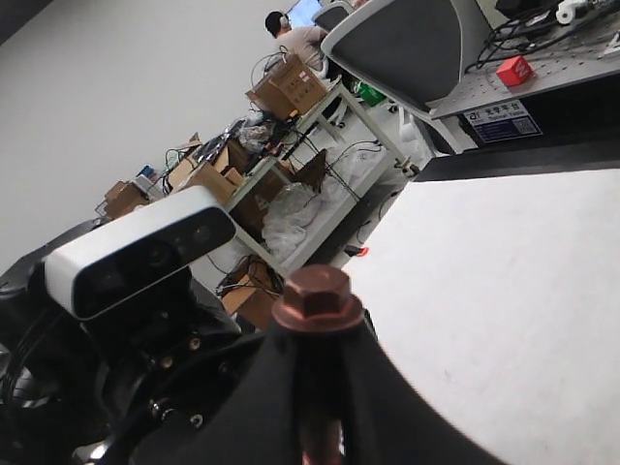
<question>I need to know: is the spot at (398, 184) nearer the camera than the spot at (54, 159) is?
A. No
B. Yes</question>
<answer>B</answer>
<question>quick q: the spot at (484, 228) under 46 cm from the cam?
A. Yes
B. No</question>
<answer>B</answer>
<question>What is the distance between the camera and the spot at (590, 283)?
A. 43 cm
B. 64 cm</question>
<answer>A</answer>
<question>How far is the spot at (358, 24) located from the spot at (398, 184)?
A. 240 cm
B. 113 cm
C. 1086 cm
D. 511 cm</question>
<answer>B</answer>
<question>Report the depth value at the spot at (95, 127).
A. 319 cm
B. 212 cm</question>
<answer>A</answer>
<question>quick check: the spot at (358, 24) or the spot at (436, 247) closer to cam?
A. the spot at (436, 247)
B. the spot at (358, 24)</question>
<answer>A</answer>
<question>Please give distance of the spot at (590, 283) from the spot at (95, 127).
A. 331 cm
B. 106 cm
C. 188 cm</question>
<answer>A</answer>
